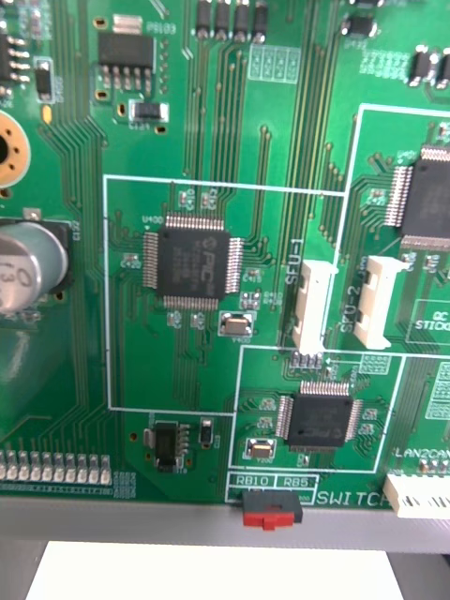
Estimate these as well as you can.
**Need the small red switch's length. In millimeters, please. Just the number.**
10

